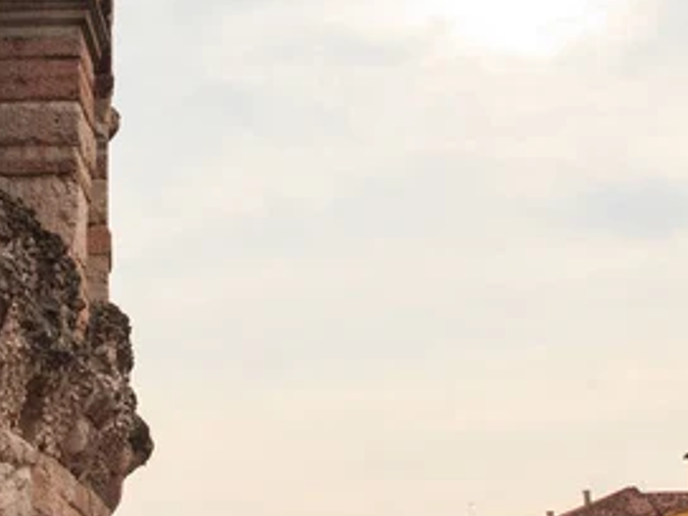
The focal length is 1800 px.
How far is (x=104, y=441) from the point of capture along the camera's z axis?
11336 mm

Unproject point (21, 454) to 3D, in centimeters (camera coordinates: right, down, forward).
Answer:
(-161, 98, 890)

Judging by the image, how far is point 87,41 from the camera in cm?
1142

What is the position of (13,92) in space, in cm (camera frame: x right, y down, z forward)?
(-206, -103, 1111)

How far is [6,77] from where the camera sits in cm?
1114

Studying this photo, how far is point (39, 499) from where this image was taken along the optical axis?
31.1 ft

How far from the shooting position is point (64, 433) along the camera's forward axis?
1015 centimetres

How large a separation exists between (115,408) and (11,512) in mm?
2612

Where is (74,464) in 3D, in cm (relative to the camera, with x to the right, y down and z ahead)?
(-161, 123, 1066)

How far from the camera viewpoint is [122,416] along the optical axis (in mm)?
11692

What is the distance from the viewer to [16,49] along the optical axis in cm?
1114

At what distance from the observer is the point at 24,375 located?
904 cm

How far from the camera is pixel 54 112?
435 inches
